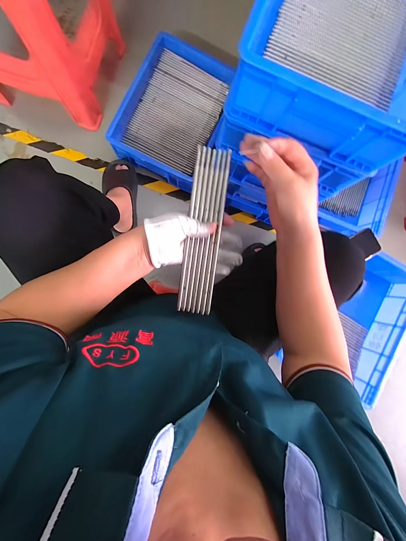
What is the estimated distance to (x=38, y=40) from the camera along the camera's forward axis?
51.3cm

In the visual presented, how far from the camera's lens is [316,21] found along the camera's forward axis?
0.398 meters

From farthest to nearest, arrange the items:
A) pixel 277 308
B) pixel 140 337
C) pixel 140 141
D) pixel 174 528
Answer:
pixel 140 141
pixel 277 308
pixel 140 337
pixel 174 528

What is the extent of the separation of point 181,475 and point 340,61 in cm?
62.7

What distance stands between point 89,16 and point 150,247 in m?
0.766

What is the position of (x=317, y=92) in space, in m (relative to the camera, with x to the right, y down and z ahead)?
(0.158, -0.246, 0.307)

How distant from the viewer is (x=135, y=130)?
2.414 ft

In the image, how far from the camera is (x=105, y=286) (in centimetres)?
30.5

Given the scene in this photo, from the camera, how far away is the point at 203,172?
0.336 metres

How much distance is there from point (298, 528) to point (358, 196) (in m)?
0.970

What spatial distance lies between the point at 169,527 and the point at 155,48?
103.5 centimetres

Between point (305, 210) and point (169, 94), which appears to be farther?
point (169, 94)

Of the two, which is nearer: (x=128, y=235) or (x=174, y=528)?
(x=174, y=528)

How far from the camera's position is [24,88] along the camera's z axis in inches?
24.95

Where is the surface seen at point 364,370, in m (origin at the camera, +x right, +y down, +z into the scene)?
(0.473, 0.292, 0.653)

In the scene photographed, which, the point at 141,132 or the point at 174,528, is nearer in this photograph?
the point at 174,528

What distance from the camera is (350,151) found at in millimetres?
381

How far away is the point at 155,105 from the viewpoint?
2.439 ft

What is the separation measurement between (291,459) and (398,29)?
2.302ft

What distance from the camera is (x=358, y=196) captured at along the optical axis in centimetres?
82.5

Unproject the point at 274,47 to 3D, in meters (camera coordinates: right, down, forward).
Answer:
(0.127, -0.396, 0.395)

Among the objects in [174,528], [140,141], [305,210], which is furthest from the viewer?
[140,141]

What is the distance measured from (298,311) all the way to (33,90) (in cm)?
89.9
